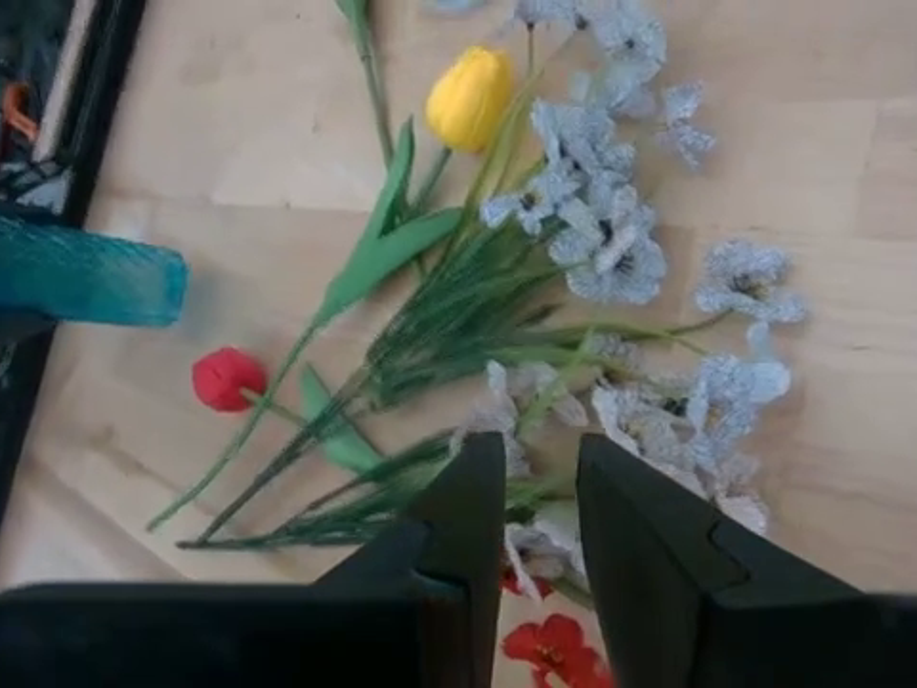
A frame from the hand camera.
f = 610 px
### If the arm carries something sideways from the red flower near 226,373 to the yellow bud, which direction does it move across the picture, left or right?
right

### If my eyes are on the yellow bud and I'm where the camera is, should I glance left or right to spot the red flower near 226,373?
left

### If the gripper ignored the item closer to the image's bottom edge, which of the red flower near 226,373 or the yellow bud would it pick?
the yellow bud

